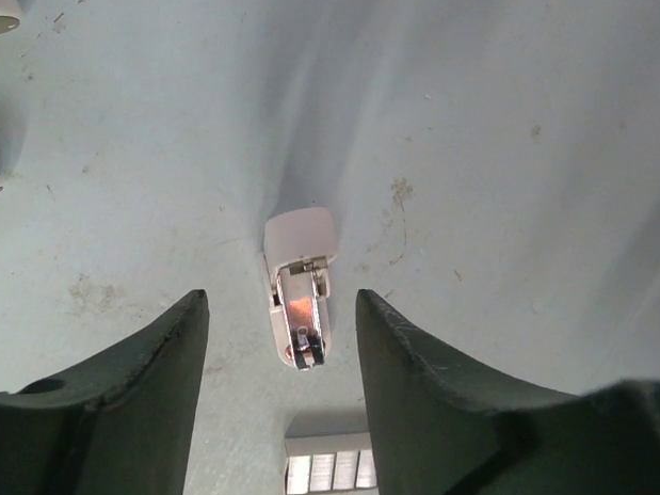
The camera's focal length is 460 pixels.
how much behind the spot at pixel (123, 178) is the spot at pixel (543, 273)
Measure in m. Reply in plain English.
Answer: Seen from the camera, the spot at pixel (543, 273) lies further off than the spot at pixel (123, 178) by about 0.070 metres.
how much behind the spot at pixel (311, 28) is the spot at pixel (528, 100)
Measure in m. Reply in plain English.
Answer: Seen from the camera, the spot at pixel (528, 100) lies further off than the spot at pixel (311, 28) by about 0.035 metres.
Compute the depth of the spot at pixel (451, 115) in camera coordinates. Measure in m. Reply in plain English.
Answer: Along the camera's viewing axis, the spot at pixel (451, 115) is 0.213 metres out.
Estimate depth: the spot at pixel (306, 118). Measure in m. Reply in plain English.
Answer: The distance from the camera to the spot at pixel (306, 118) is 0.196 metres.
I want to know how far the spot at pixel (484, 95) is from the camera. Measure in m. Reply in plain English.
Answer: Measured from the camera, the spot at pixel (484, 95) is 0.214 metres away.
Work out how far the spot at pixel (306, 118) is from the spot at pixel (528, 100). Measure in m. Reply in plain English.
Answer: The segment joining the spot at pixel (306, 118) and the spot at pixel (528, 100) has a length of 0.105 metres.
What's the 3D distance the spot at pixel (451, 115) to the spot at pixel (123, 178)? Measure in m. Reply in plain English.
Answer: The spot at pixel (451, 115) and the spot at pixel (123, 178) are 0.147 metres apart.
